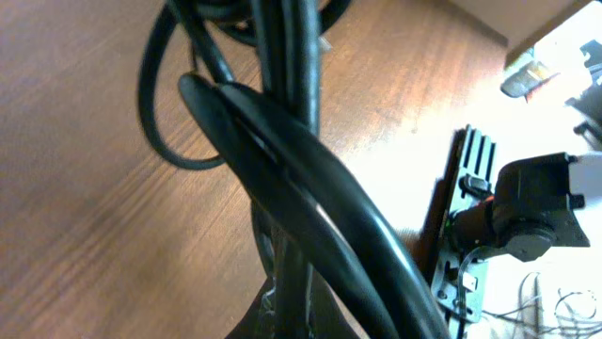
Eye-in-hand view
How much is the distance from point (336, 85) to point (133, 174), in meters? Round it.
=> approx 0.31 meters
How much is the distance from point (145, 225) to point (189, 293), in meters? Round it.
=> approx 0.08 meters
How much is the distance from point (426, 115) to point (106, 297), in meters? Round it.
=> approx 0.50 meters
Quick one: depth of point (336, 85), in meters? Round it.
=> The camera is 0.47 meters from point (336, 85).
